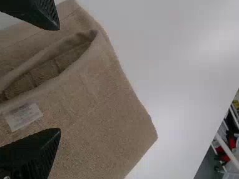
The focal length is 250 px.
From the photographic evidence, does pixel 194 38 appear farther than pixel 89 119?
Yes

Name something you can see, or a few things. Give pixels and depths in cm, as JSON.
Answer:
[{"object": "towel", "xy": [99, 111], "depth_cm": 29.4}]

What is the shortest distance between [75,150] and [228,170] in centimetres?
189.6

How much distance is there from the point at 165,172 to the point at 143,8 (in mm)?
285

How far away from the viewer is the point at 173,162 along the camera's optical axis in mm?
422

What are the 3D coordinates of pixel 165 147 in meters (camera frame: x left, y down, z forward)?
(-0.079, 0.100, 0.416)

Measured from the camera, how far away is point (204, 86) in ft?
1.678

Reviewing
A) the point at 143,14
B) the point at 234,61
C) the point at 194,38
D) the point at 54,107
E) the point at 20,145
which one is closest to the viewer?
the point at 20,145

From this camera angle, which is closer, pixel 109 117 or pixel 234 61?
pixel 109 117

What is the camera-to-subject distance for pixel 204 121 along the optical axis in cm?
49.4

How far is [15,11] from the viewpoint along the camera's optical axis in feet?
0.496

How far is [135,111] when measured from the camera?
0.317 meters

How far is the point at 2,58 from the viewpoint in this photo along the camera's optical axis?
26.4 cm

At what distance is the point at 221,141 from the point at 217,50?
1319 millimetres

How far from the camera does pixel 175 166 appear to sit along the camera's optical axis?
1.389 feet

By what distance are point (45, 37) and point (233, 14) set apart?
565 millimetres

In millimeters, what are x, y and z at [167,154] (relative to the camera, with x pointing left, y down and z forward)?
(-81, 111, 416)

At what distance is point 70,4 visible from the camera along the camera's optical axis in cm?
29.7
